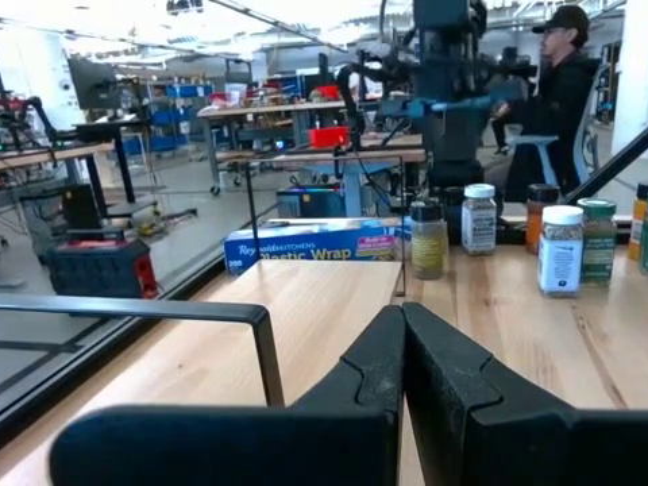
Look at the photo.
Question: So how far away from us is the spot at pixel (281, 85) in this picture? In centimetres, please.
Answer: 386.1 centimetres or so.

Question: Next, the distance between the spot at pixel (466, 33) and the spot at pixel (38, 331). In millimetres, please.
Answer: I'd say 2374 millimetres.

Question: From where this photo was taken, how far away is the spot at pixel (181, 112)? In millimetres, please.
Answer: Approximately 4229 millimetres.

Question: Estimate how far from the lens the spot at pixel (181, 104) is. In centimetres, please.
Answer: The camera is 421.3 centimetres from the spot at pixel (181, 104).

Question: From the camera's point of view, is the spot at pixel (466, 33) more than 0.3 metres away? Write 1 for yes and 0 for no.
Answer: 1

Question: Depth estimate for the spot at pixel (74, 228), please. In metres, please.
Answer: I'd estimate 3.092 metres.

